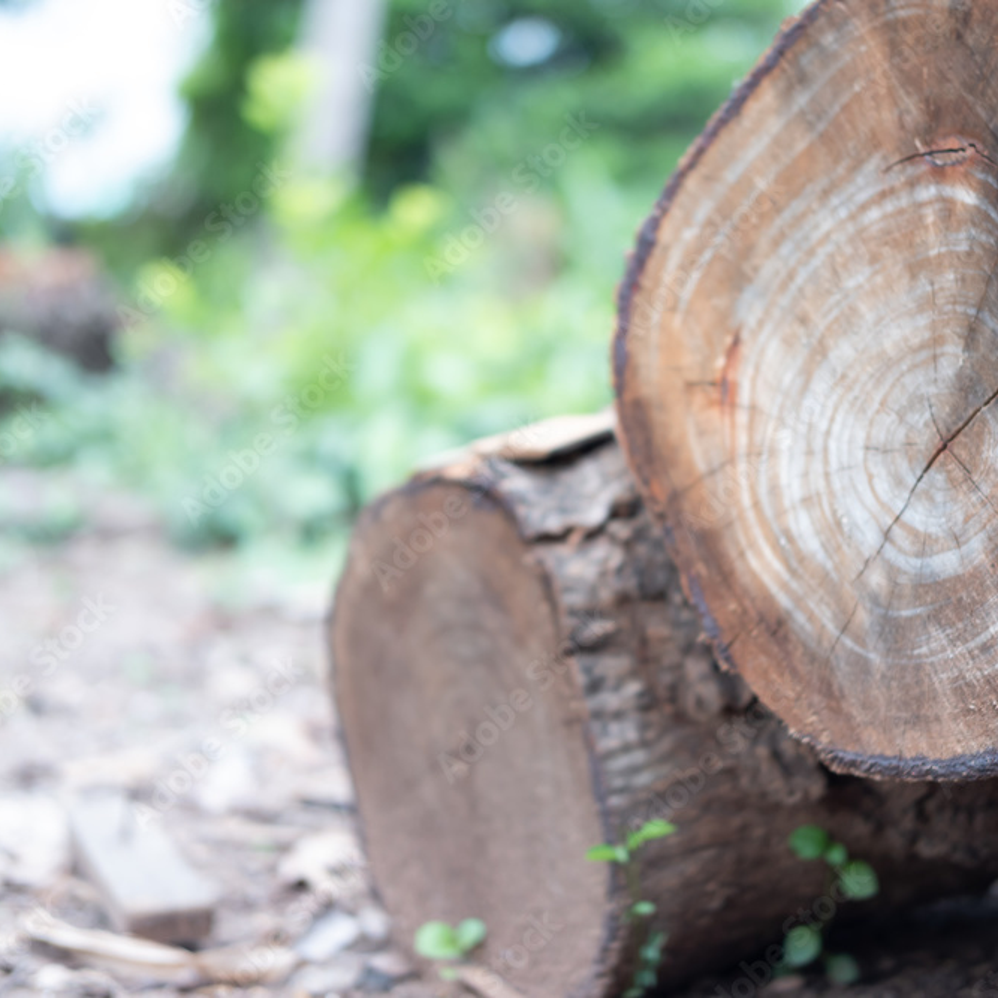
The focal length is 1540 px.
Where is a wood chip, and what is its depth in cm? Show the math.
Position in the image: (168, 958)
Edge pixels: (30, 934), (288, 973)
Size in the image = sqrt((288 - 30)^2 + (973 - 934)^2) = 261 px
Real size ≈ 10.8 cm
Distance from the camera = focal length * real size / size in the image = 1540 * 10.8 / 261 = 63.7 cm
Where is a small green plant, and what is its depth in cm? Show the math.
Position in the image: (840, 880)
Edge pixels: (826, 976), (829, 834)
Size in the image = sqrt((829 - 826)^2 + (976 - 834)^2) = 142 px
Real size ≈ 5.2 cm
Distance from the camera = focal length * real size / size in the image = 1540 * 5.2 / 142 = 56.4 cm
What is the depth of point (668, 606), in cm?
57.3
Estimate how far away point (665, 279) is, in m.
0.53
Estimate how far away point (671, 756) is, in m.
0.56
